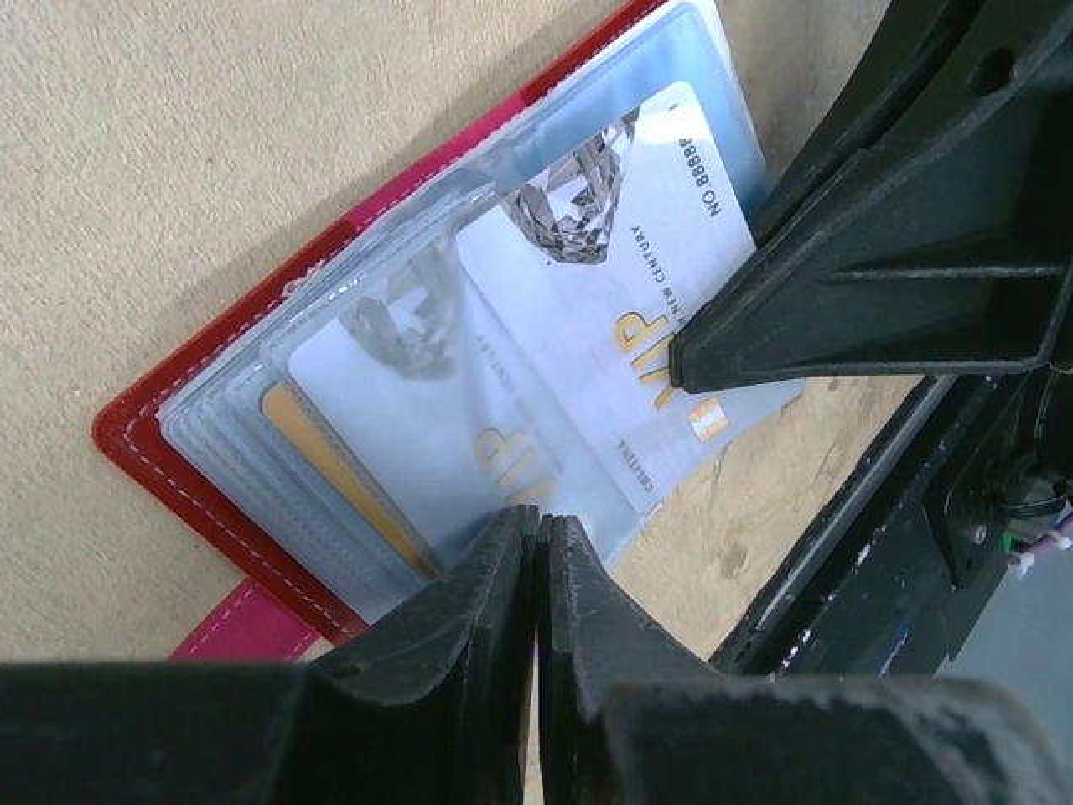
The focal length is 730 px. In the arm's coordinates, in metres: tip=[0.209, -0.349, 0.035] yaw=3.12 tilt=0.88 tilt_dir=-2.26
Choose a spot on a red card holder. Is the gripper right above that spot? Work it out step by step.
Red card holder: at (128, 436)
Spot straight below the gripper: (473, 492)
Error right in the picture: about -0.069 m
Error up in the picture: about 0.024 m
Picture right, in the arm's axes = (cos(yaw), sin(yaw)) = (cos(3.12), sin(3.12)) = (-1.000, 0.022)
Picture up, in the arm's axes = (-sin(yaw), cos(yaw)) = (-0.022, -1.000)
Move = error right * picture right + error up * picture up = -0.069 * (-1.000, 0.022) + 0.024 * (-0.022, -1.000) = (0.068, -0.026) m
New position = tip + move = (0.209, -0.349) + (0.068, -0.026) = (0.277, -0.375) m
Length of the move = sqrt(0.068^2 + (-0.026)^2) = 0.073 m
Lined up (within 0.02 m)? 0.073 >= 0.02, so no
